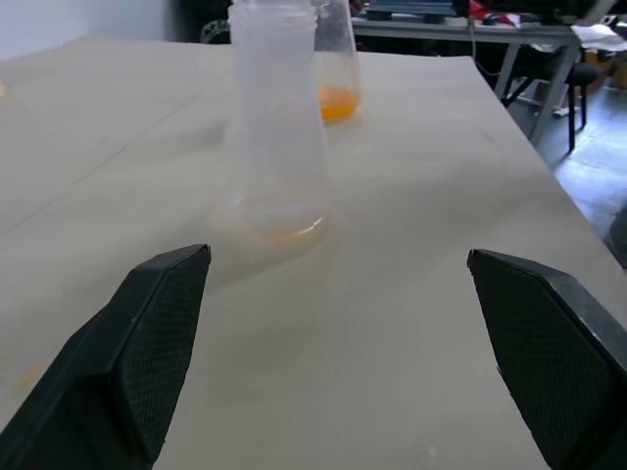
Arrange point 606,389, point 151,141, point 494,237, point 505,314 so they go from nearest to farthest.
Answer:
point 606,389 < point 505,314 < point 494,237 < point 151,141

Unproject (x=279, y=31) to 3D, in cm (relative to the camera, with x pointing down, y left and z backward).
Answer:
(-9.8, 1.6, -18.4)

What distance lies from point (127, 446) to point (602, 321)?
81 mm

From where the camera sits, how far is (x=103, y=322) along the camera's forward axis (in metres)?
0.063

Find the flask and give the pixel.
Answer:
(335, 59)

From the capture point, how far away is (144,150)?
37.9 cm

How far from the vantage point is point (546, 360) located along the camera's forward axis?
70mm

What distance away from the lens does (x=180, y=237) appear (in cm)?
26.1

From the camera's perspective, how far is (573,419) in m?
0.063

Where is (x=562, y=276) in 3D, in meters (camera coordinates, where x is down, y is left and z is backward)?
(0.008, -0.048, -0.073)

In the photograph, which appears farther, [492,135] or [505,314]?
[492,135]

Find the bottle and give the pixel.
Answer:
[275,117]

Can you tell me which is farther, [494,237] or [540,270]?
[494,237]

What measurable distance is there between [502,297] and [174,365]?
0.234 ft

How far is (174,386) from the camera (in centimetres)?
7.6

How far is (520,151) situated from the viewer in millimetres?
412

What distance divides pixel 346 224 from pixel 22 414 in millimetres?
239

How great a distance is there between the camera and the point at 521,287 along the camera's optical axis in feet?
0.258
